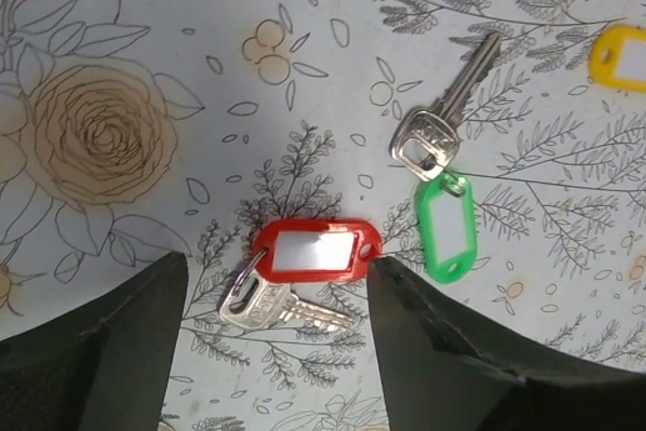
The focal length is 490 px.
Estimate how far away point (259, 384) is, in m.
0.181
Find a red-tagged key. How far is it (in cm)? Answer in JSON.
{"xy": [304, 250], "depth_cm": 16.2}
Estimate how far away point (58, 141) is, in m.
0.127
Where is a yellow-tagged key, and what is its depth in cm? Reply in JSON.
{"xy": [631, 59], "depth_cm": 18.0}
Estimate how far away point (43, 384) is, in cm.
6.2
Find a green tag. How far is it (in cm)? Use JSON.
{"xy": [442, 200], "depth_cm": 17.4}
